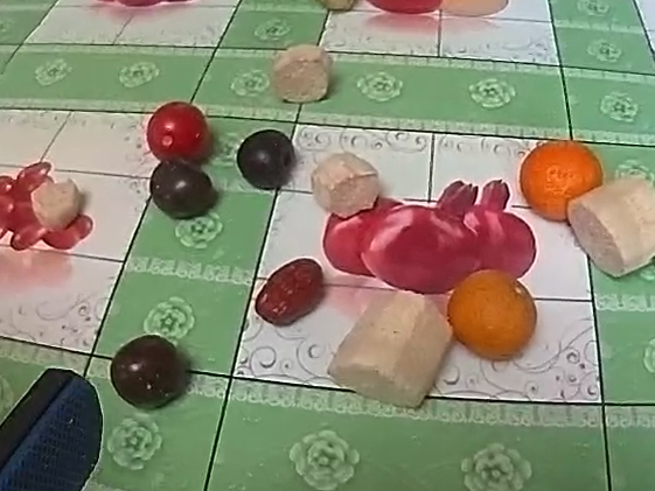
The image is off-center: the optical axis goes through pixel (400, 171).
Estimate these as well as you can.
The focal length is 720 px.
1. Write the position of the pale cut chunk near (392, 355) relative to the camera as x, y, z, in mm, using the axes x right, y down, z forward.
(-1, 61, 227)
